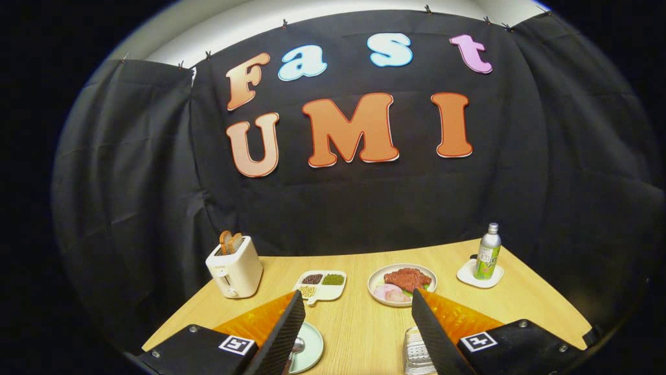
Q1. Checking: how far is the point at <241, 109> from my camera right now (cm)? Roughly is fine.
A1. 92 centimeters

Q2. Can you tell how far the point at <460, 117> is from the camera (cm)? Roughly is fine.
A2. 70 centimeters

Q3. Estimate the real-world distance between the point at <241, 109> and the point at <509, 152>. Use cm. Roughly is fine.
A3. 125 centimeters

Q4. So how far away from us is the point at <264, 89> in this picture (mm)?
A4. 875 millimeters

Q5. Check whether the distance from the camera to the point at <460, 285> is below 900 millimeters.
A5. yes

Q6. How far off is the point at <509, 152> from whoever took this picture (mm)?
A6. 665 millimeters

